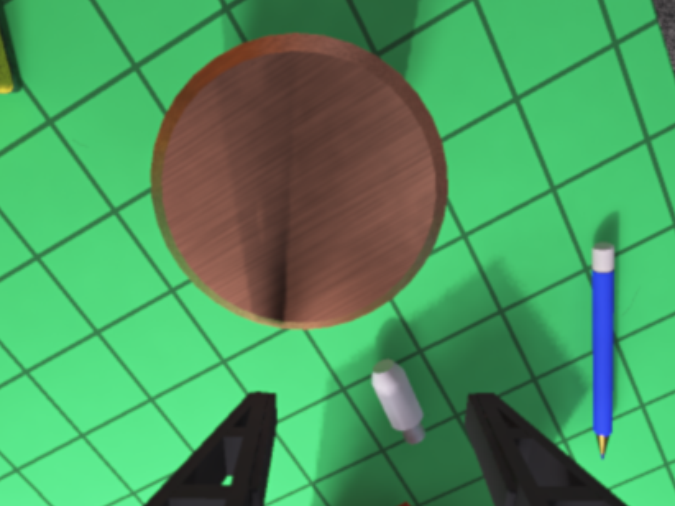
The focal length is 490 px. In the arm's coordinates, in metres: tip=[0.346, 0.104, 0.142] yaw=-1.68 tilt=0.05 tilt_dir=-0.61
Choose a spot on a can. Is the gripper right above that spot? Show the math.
Can: pixel (299, 181)
Spot straight below the gripper: (348, 262)
Gap right in the image ~ -0.018 m
Gap up in the image ~ 0.057 m
Image right, in the arm's axes = (cos(yaw), sin(yaw)) = (cos(-1.68), sin(-1.68)) = (-0.109, -0.994)
Image up, in the arm's axes = (-sin(yaw), cos(yaw)) = (0.994, -0.109)
Move = gap right * image right + gap up * image up = -0.018 * (-0.109, -0.994) + 0.057 * (0.994, -0.109) = (0.059, 0.012) m
New position = tip + move = (0.346, 0.104) + (0.059, 0.012) = (0.405, 0.116) m
Length of the move = sqrt(0.059**2 + 0.012**2) = 0.060 m
Lined up (within 0.02 m)? 0.060 >= 0.02, so no
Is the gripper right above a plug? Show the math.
Plug: pixel (398, 400)
Spot straight below the gripper: (348, 262)
Gap right in the image ~ 0.026 m
Gap up in the image ~ -0.068 m
Image right, in the arm's axes = (cos(yaw), sin(yaw)) = (cos(-1.68), sin(-1.68)) = (-0.109, -0.994)
Image up, in the arm's axes = (-sin(yaw), cos(yaw)) = (0.994, -0.109)
Move = gap right * image right + gap up * image up = 0.026 * (-0.109, -0.994) + (-0.068) * (0.994, -0.109) = (-0.070, -0.018) m
New position = tip + move = (0.346, 0.104) + (-0.070, -0.018) = (0.276, 0.086) m
Length of the move = sqrt((-0.070)**2 + (-0.018)**2) = 0.072 m
Lined up (within 0.02 m)? 0.072 >= 0.02, so no
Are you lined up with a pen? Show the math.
Pen: pixel (603, 340)
Spot straight below the gripper: (348, 262)
Gap right in the image ~ 0.129 m
Gap up in the image ~ -0.039 m
Image right, in the arm's axes = (cos(yaw), sin(yaw)) = (cos(-1.68), sin(-1.68)) = (-0.109, -0.994)
Image up, in the arm's axes = (-sin(yaw), cos(yaw)) = (0.994, -0.109)
Move = gap right * image right + gap up * image up = 0.129 * (-0.109, -0.994) + (-0.039) * (0.994, -0.109) = (-0.053, -0.124) m
New position = tip + move = (0.346, 0.104) + (-0.053, -0.124) = (0.293, -0.020) m
Length of the move = sqrt((-0.053)**2 + (-0.124)**2) = 0.135 m
Lined up (within 0.02 m)? 0.135 >= 0.02, so no
